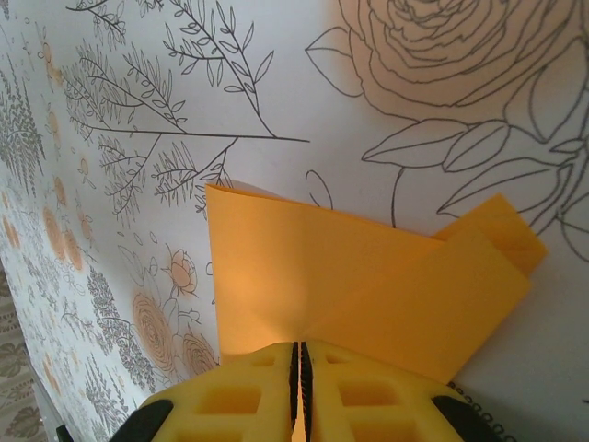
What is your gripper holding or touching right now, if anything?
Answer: The gripper's closed fingertips are at the edge of a folded sheet that looks like paper, and they seem to be touching or gripping it.
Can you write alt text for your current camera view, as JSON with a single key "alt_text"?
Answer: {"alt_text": "A robot gripper with yellow fingers over a folded orange sheet on a white surface printed with flowers and leafy branches."}
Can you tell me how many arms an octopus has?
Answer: An octopus has eight arms.
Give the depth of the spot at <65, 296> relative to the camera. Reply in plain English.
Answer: Maybe 11.1 inches.
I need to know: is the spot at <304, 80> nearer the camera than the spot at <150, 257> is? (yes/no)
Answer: Yes.
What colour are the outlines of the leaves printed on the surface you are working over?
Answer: The leaf outlines are dark grey or black.
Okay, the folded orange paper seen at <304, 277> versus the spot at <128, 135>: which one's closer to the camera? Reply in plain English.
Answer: Should be the folded orange paper seen at <304, 277>.
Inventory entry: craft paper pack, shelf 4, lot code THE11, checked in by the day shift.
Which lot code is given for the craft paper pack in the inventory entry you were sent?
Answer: THE11
